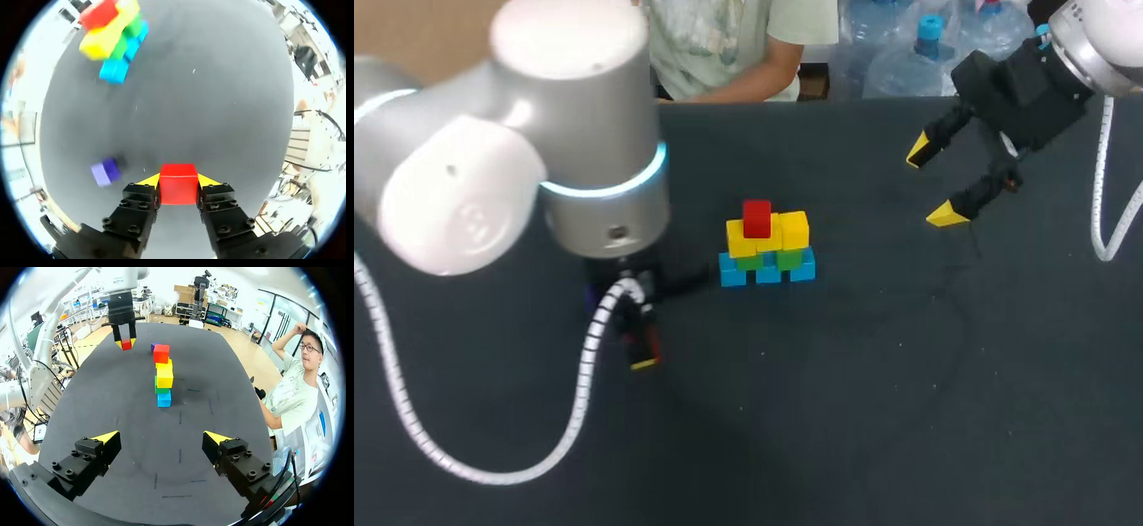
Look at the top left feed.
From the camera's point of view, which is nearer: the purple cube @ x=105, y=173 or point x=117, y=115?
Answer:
Between the purple cube @ x=105, y=173 and point x=117, y=115, the one more in the foreground is the purple cube @ x=105, y=173.
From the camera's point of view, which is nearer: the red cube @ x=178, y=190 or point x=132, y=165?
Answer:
Between the red cube @ x=178, y=190 and point x=132, y=165, the one more in the foreground is the red cube @ x=178, y=190.
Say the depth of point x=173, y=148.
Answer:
The depth of point x=173, y=148 is 0.149 m.
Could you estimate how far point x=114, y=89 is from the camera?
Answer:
The distance from the camera to point x=114, y=89 is 0.150 m.
